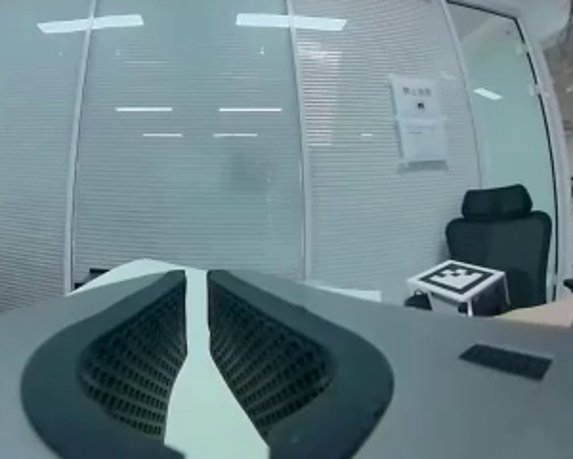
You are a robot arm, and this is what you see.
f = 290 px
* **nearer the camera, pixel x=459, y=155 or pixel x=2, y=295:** pixel x=2, y=295
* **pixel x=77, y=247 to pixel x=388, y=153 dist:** 1.52 meters
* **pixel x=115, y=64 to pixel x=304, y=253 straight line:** 1.24 meters
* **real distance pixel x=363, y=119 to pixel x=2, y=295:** 1.94 meters
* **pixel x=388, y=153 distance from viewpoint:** 1.43 meters
